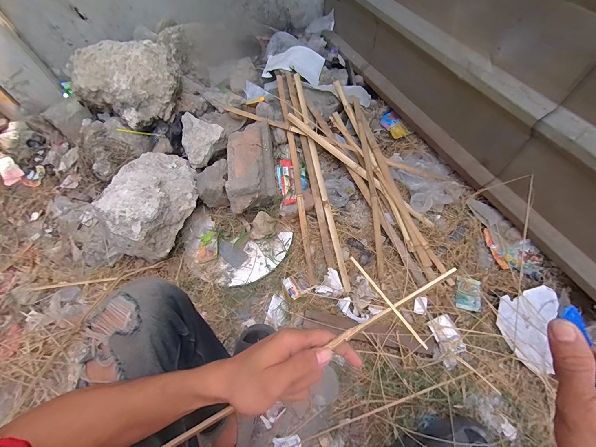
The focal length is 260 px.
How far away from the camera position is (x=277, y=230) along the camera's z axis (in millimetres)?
903

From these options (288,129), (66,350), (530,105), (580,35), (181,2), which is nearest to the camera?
(580,35)

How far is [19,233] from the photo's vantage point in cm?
91.7

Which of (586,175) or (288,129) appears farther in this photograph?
(288,129)

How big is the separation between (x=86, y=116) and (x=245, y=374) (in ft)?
4.187

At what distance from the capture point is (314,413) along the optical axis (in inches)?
26.71

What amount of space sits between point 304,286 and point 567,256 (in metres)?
0.736

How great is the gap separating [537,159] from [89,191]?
4.789 feet

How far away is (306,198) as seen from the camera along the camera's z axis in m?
0.925

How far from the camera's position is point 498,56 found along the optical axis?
0.702 metres

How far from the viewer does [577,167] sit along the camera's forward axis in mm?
674

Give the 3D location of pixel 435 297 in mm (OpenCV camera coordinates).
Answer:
(403, 217, 775)

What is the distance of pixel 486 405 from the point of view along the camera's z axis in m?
0.657

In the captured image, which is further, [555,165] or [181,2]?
[181,2]

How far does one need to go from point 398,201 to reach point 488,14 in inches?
21.16

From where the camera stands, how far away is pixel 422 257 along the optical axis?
0.820m

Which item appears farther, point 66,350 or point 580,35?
point 66,350

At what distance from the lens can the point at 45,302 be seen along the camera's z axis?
80.2 cm

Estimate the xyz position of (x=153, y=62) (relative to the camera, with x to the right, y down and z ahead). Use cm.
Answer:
(-50.9, -56.8, 93.2)

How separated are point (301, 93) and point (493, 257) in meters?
0.923

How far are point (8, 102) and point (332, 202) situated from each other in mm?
1405

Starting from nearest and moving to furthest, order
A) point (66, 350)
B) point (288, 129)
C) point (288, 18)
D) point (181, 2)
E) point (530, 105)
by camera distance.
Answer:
point (530, 105), point (66, 350), point (288, 129), point (181, 2), point (288, 18)

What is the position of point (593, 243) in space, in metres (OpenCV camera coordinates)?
(0.790, 0.054, 0.706)
